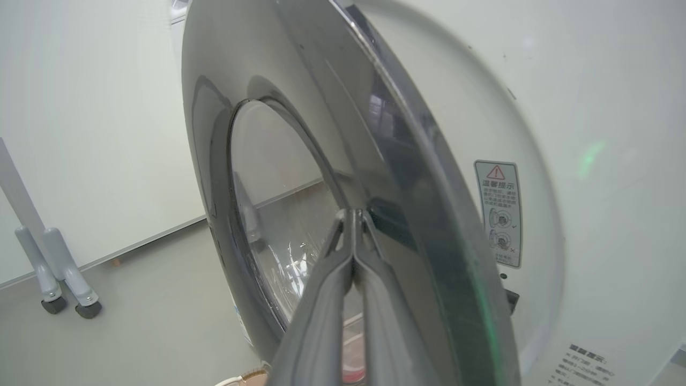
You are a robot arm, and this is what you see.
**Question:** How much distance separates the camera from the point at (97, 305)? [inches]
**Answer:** 28.1 inches.

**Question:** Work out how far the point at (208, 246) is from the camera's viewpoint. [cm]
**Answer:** 101.7 centimetres.

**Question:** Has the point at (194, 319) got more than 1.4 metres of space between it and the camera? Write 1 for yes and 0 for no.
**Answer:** 0

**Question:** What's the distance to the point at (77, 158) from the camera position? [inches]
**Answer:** 28.1 inches.

